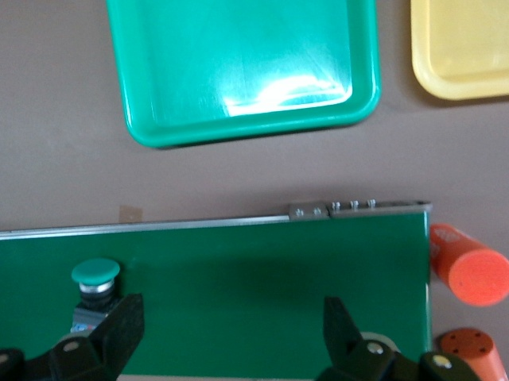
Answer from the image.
Comparing the yellow tray near column 460, row 36 with the green tray near column 218, row 69, the object farther away from the gripper's fingertips is the yellow tray.
The green button near column 96, row 271 reaches the green tray near column 218, row 69 after moving, by the camera's directions, 0.106 m right, 0.200 m up and 0.039 m forward.
Which way the orange cylinder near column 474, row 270 moves to reach the green tray near column 218, row 69, left or right in the image: left.
Sliding the orange cylinder over to the green tray near column 218, row 69 would move it in the image in this vertical direction: up.
